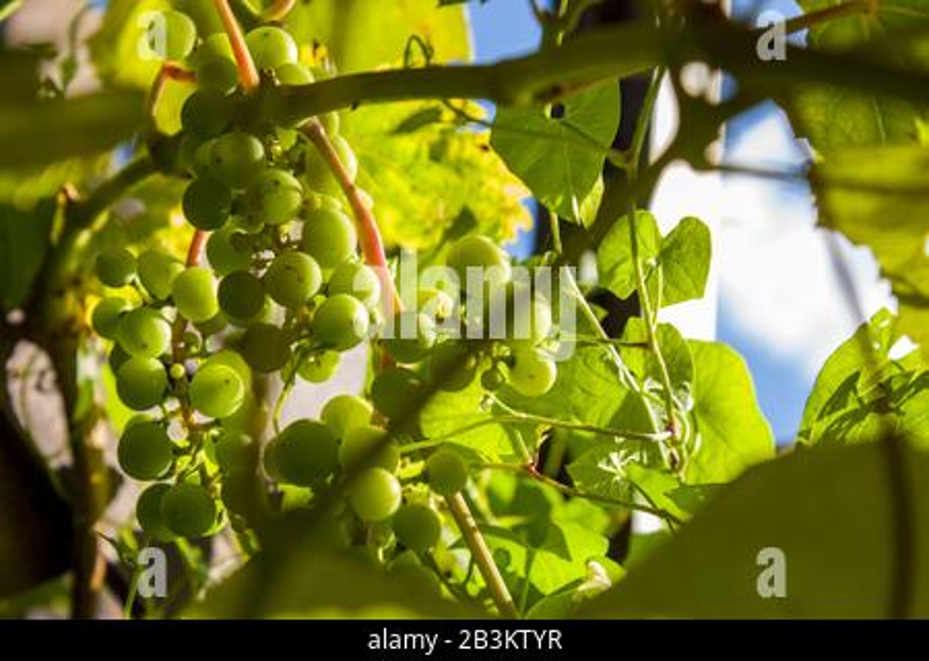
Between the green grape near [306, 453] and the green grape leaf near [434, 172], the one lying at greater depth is the green grape leaf.
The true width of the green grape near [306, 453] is 14 mm.
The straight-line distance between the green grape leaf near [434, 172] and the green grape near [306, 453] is 208 mm.
